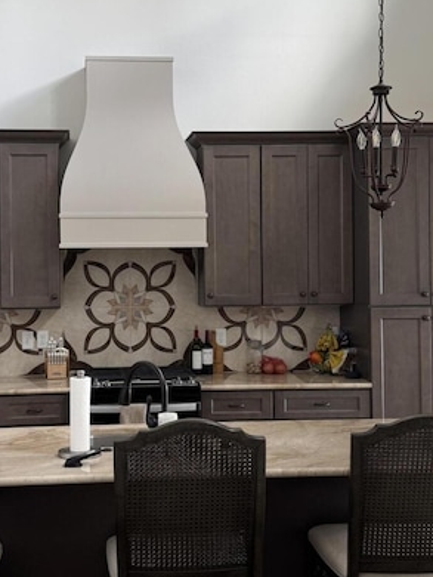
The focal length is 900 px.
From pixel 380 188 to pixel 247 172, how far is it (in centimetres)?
200

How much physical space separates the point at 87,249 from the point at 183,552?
314 centimetres

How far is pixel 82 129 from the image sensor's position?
551cm

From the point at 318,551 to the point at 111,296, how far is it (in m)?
2.98

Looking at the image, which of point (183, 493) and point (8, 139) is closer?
point (183, 493)

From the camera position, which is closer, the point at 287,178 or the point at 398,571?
the point at 398,571

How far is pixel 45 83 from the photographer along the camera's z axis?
225 inches

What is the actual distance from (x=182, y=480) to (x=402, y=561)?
79cm

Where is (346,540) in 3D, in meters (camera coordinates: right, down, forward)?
(0.44, 0.86, 3.15)

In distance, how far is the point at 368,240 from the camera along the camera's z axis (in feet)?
17.9

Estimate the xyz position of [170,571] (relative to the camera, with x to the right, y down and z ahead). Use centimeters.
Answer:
(-14, 87, 282)

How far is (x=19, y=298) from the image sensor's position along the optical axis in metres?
5.44

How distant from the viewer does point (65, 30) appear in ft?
18.8

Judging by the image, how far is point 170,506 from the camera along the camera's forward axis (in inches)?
109

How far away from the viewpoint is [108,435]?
3.53 meters

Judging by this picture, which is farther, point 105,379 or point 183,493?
point 105,379

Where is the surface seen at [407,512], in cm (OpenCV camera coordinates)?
(60, 71, 294)

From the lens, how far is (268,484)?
3379mm

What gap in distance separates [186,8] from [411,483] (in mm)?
3912

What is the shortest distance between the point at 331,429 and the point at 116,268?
8.45ft

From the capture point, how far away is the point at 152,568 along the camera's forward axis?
2.82m
